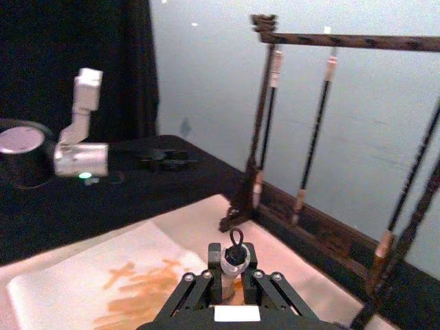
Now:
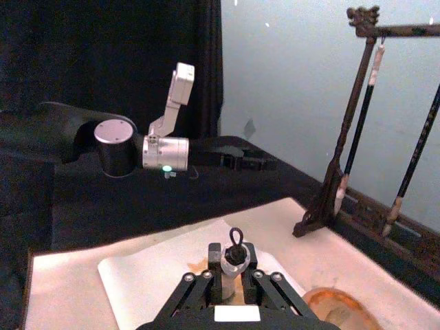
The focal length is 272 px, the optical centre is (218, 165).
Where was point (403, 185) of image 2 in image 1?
[302, 178]
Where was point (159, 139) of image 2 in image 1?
[73, 146]
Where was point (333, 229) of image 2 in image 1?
[256, 222]
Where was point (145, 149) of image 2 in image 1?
[57, 157]
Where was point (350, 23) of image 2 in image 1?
[254, 29]
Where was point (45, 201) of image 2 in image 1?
out of view
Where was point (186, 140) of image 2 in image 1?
[105, 145]
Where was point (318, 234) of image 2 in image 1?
[242, 227]
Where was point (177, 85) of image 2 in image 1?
[82, 91]
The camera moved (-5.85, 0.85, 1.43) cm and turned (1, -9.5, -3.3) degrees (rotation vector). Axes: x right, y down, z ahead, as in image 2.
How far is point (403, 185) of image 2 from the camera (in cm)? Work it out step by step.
Same point in image 1: (302, 178)
Lens distortion: small
With the camera's turn undone = (302, 178) rotated by (-1, 9.5, 3.3) degrees = (354, 190)
Disparity in x = 354 - 403 = -49 px
Pixels from centre = 354 - 218 = 136 px
Depth = (focal length * move right - pixels from centre * move ahead) / disparity = (272 * (-5.85) - 136 * 1.43) / (-49) = (-1591.2 - 194.48) / (-49) = -1785.68 / (-49) = 36.4 cm
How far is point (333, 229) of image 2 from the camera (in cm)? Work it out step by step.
Same point in image 1: (256, 222)
Lens distortion: small
With the camera's turn undone = (256, 222) rotated by (-1, 9.5, 3.3) degrees = (300, 233)
Disparity in x = 300 - 333 = -33 px
Pixels from centre = 300 - 218 = 82 px
Depth = (focal length * move right - pixels from centre * move ahead) / disparity = (272 * (-5.85) - 82 * 1.43) / (-33) = (-1591.2 - 117.26) / (-33) = -1708.46 / (-33) = 51.8 cm
